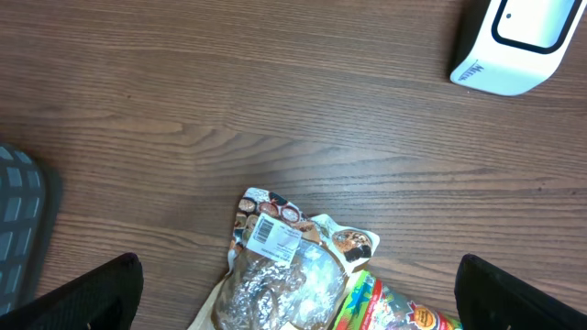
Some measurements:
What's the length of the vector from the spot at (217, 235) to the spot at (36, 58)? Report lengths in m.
~0.308m.
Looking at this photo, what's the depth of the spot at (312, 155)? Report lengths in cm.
~35.0cm.
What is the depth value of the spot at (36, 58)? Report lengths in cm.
~35.6cm.
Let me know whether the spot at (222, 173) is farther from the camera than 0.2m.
Yes.
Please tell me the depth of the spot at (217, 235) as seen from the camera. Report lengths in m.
~0.340m.
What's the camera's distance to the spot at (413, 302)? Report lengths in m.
~0.324m.
